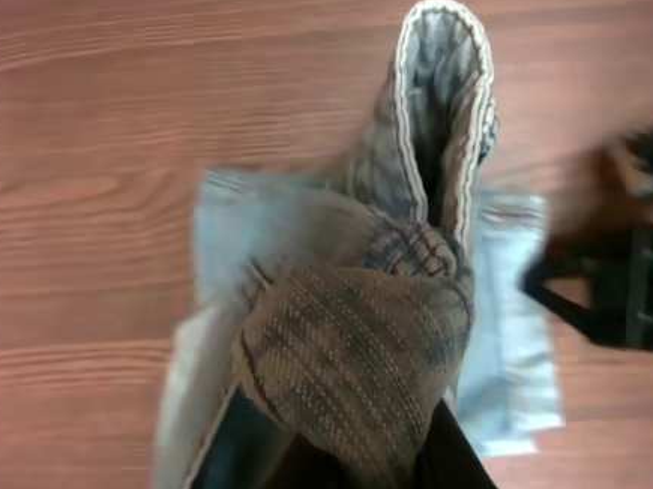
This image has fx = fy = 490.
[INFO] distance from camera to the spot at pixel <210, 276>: 36.6 centimeters.
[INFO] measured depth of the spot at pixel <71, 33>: 37.2 centimeters.
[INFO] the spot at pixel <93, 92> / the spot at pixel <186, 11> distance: 9.0 centimeters.
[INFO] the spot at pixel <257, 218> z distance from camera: 35.2 centimeters.
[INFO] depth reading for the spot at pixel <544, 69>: 32.4 centimeters.
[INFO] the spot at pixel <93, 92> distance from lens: 37.3 centimeters.
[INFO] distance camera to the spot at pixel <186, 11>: 35.8 centimeters.
